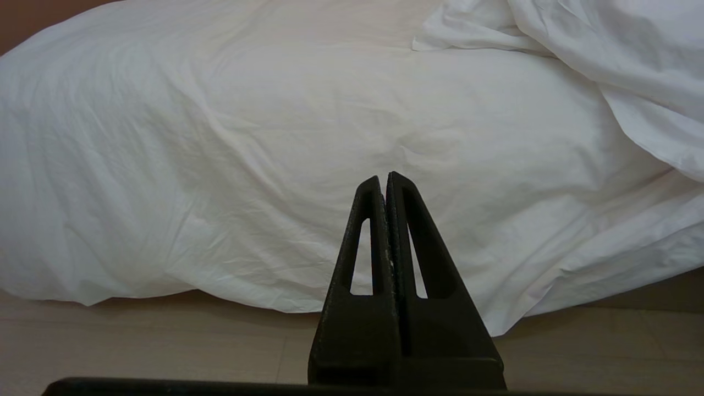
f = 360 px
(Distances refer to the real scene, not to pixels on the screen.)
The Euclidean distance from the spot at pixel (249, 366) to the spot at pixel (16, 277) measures forty-nine centimetres.
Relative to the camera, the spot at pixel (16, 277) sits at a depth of seventy centimetres.
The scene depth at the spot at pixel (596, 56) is forty-seven centimetres.
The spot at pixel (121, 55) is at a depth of fifty-six centimetres.
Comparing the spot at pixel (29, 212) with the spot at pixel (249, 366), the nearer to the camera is the spot at pixel (29, 212).
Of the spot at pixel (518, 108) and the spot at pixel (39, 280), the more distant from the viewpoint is the spot at pixel (39, 280).
